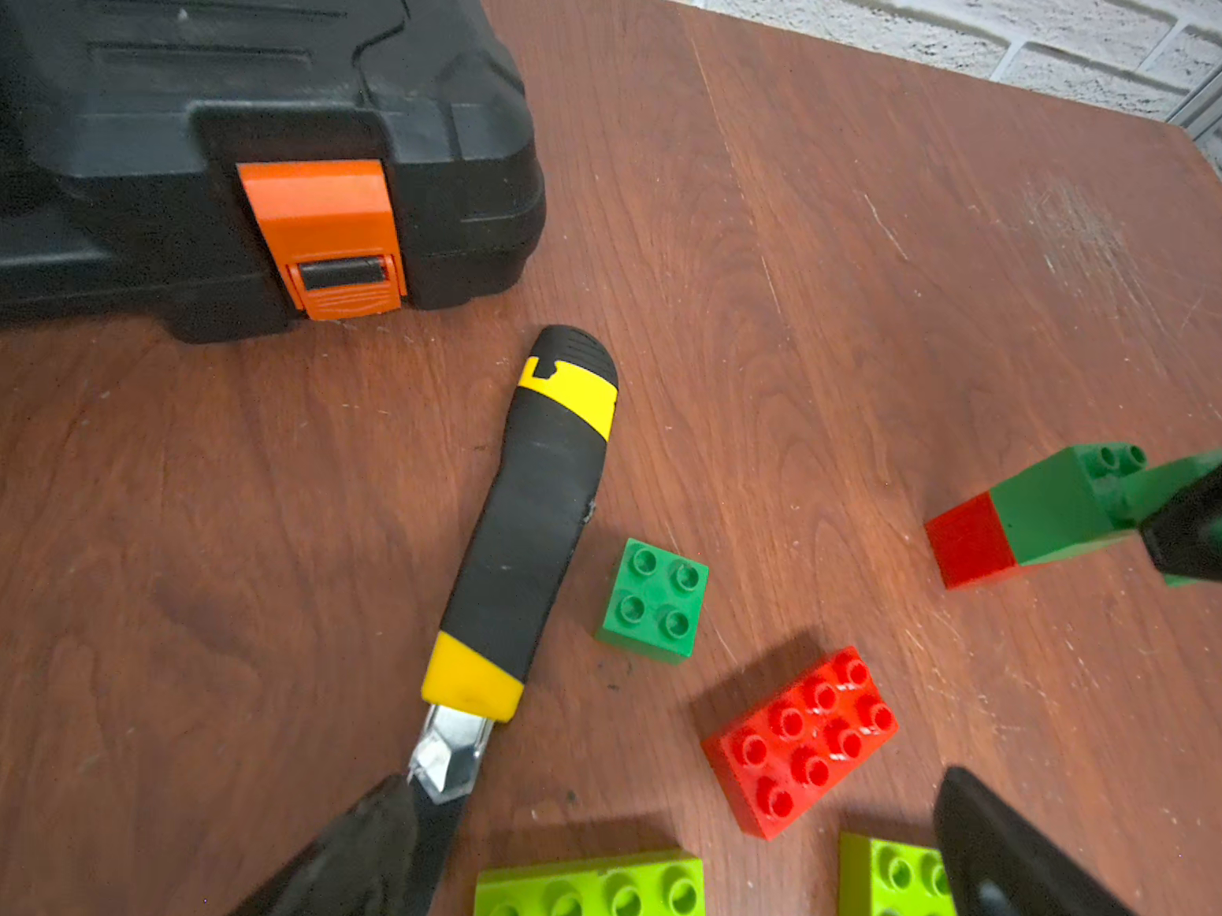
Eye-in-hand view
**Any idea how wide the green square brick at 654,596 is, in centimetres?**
3.0 centimetres

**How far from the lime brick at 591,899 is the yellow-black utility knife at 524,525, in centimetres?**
10.3 centimetres

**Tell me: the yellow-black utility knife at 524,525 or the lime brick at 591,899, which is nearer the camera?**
The lime brick

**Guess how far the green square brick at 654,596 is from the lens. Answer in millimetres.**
182 millimetres

